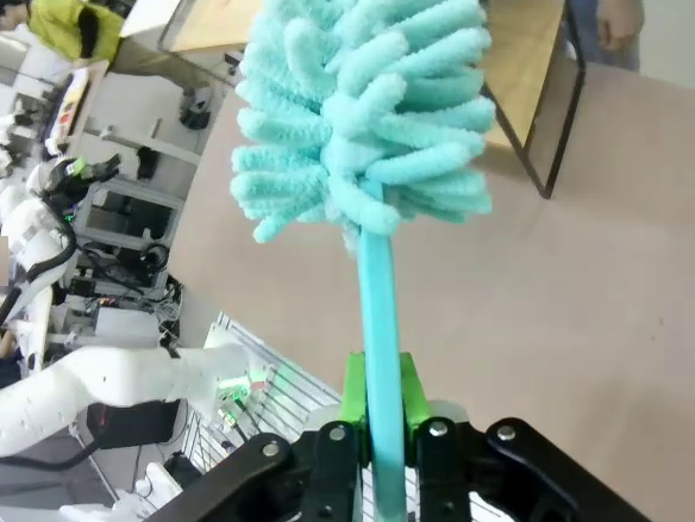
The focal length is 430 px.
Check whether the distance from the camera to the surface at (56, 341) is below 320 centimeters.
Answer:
Yes
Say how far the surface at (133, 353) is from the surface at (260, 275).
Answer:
0.284 meters or so.
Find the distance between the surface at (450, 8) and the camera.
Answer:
0.100 meters from the camera.
